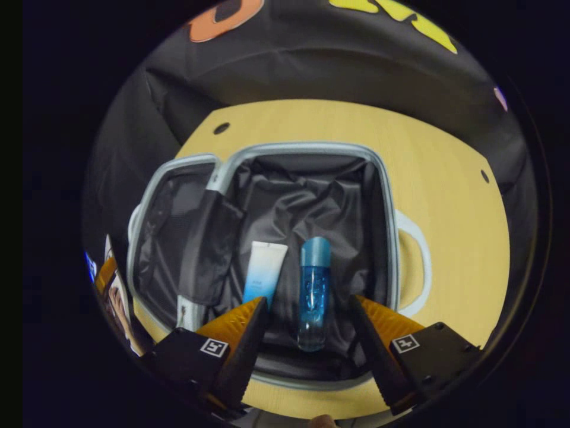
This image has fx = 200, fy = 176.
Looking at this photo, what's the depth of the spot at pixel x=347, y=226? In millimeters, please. 240
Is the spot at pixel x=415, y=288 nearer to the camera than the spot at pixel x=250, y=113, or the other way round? spot at pixel x=415, y=288
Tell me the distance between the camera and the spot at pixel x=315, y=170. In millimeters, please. 271
